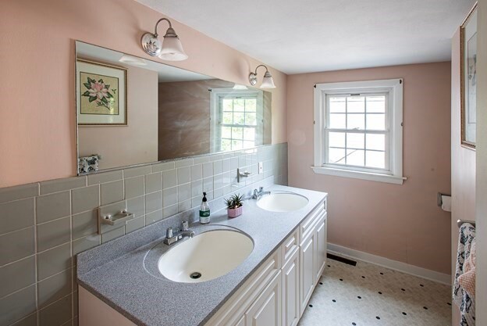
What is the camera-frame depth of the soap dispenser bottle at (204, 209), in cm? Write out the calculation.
Edges: (204, 191), (204, 224)
Actual span across the view ≈ 21.8 cm
Apparent span = 224 − 191 = 33 px
Focal length ≈ 260 px
Depth = focal length × actual span / apparent span = 260 × 21.8 / 33 = 171.8 cm
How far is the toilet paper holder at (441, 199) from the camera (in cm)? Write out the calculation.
Edges: (440, 192), (440, 207)
Actual span across the view ≈ 14.1 cm
Apparent span = 207 − 192 = 15 px
Depth = focal length × actual span / apparent span = 260 × 14.1 / 15 = 244.4 cm
